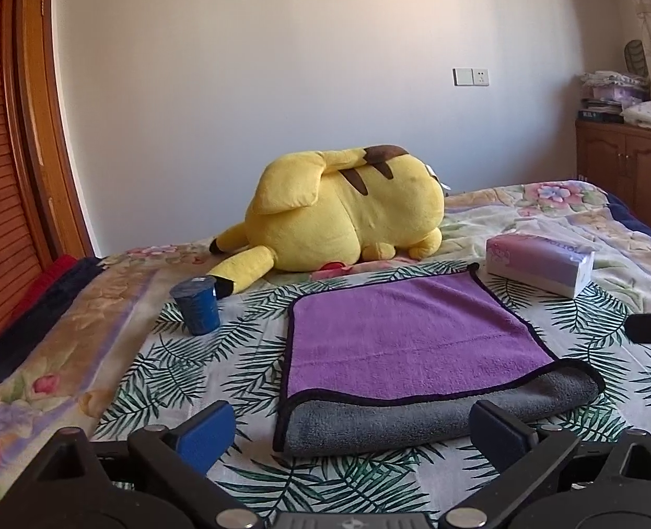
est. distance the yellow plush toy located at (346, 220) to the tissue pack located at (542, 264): 0.4 m
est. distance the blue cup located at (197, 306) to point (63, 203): 1.5 m
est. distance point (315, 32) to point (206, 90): 0.5 m
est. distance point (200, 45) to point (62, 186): 0.9 m
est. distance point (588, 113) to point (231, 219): 1.8 m
